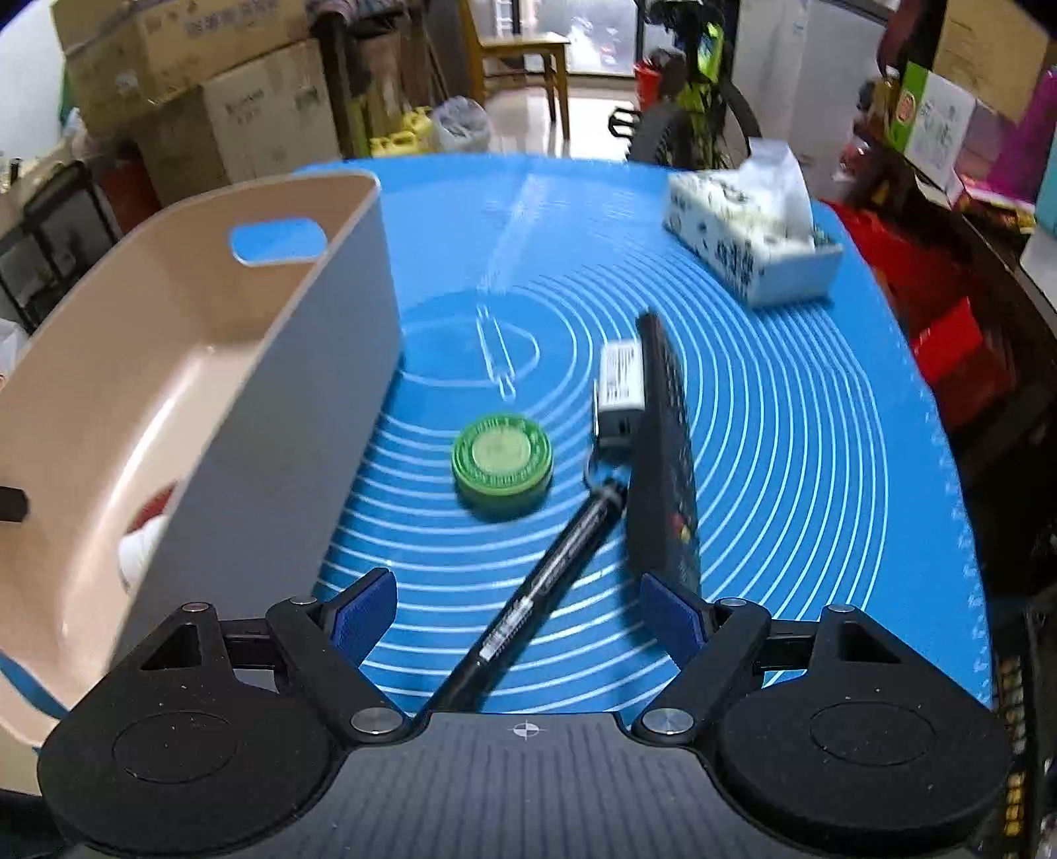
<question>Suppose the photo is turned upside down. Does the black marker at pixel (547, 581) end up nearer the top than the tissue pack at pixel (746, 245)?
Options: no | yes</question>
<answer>yes</answer>
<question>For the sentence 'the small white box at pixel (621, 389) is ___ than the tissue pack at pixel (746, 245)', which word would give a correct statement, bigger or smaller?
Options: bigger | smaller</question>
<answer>smaller</answer>
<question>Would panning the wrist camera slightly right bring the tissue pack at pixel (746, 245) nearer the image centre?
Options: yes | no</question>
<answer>yes</answer>
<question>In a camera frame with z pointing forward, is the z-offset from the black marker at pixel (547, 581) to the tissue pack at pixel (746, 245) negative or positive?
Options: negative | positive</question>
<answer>positive</answer>
